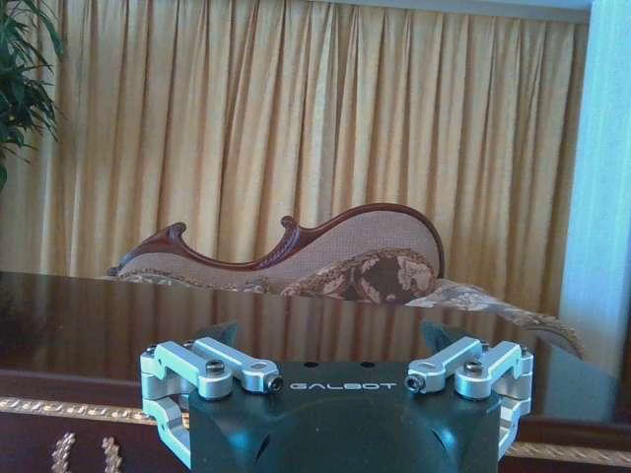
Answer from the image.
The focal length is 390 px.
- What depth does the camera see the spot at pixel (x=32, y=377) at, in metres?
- 0.368 m
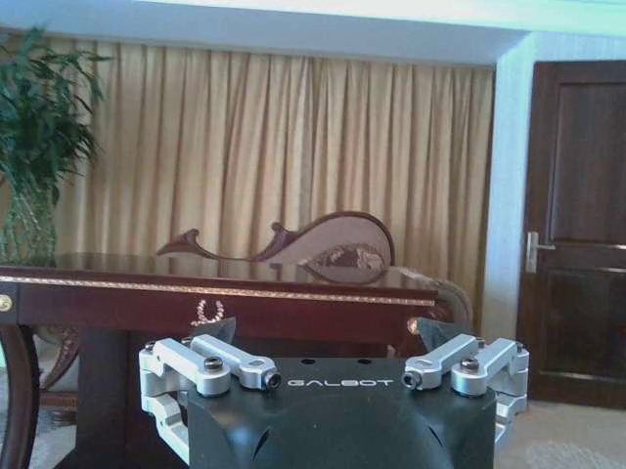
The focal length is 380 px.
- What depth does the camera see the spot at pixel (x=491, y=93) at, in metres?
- 3.218 m
